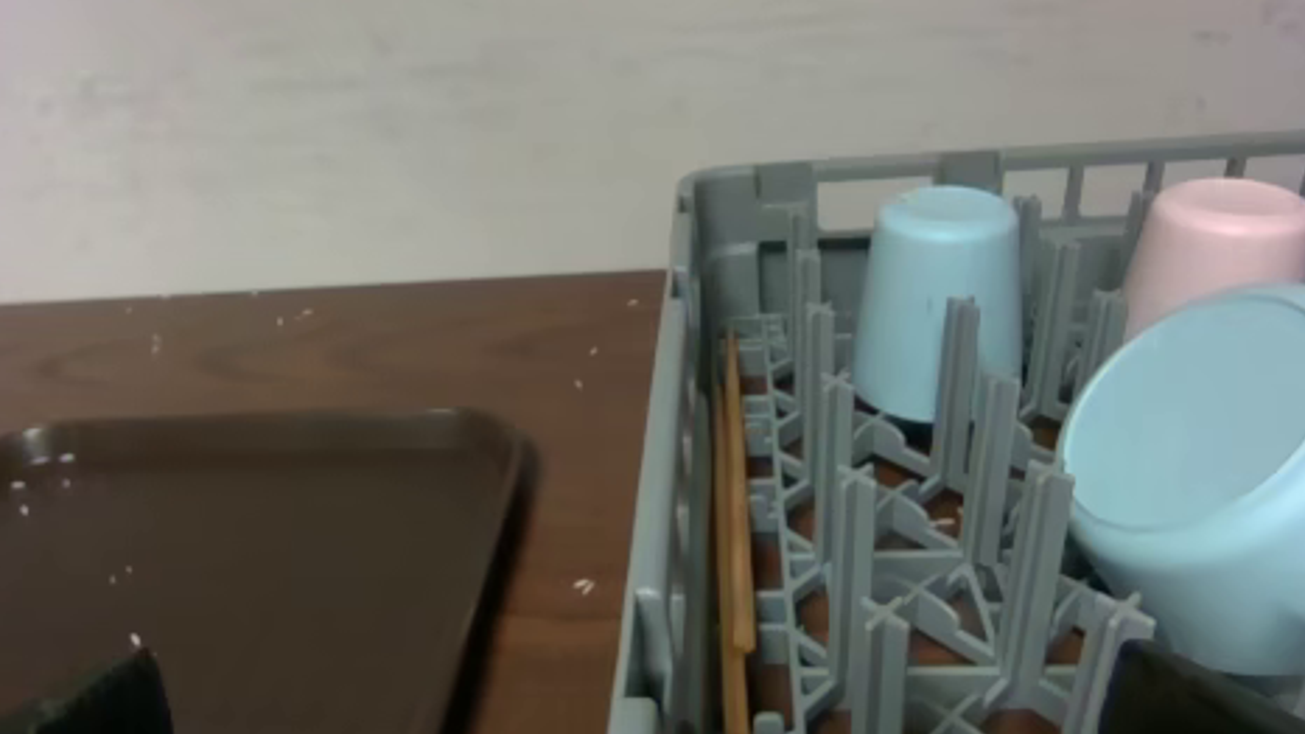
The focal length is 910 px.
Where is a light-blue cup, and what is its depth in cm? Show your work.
Pixel: (945, 253)
Opposite edges: (936, 189), (936, 402)
Size in the image = 402 - 189 = 213 px
Physical size ≈ 8.9 cm
Depth = focal length · physical size / size in the image = 910 · 8.9 / 213 = 38.0 cm
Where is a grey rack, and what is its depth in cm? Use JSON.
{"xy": [765, 278], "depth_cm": 50.1}
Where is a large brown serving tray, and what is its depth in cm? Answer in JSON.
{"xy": [267, 544], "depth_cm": 39.5}
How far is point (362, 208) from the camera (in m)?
0.621
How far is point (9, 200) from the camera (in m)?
0.642
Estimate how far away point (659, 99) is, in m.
0.570
